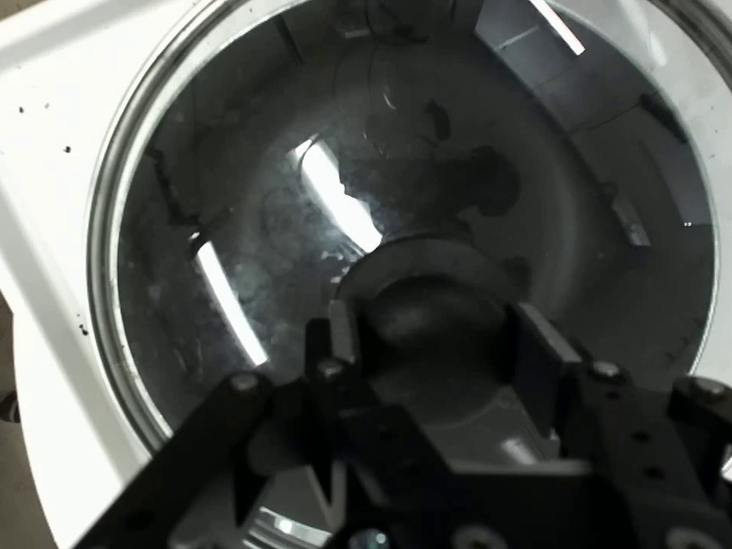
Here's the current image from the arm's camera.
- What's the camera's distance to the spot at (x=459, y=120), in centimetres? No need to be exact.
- 32 centimetres
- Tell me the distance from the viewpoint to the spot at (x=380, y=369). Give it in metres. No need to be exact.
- 0.17 metres
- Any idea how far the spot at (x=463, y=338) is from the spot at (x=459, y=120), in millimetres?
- 187 millimetres
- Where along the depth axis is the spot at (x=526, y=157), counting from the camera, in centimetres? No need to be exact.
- 32 centimetres
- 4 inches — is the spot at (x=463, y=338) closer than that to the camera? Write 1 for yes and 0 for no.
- 0
